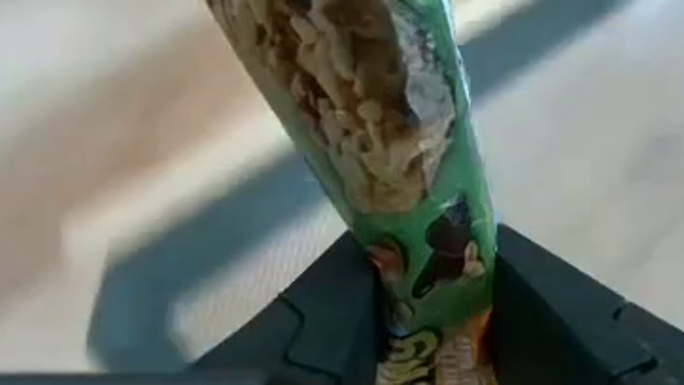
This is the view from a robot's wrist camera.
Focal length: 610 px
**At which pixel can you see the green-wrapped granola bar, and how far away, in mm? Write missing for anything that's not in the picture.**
column 341, row 50, 71 millimetres

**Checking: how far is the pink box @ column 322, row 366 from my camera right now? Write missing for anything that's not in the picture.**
missing

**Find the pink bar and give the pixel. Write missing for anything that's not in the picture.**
missing

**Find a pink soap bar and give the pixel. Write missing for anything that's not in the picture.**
missing

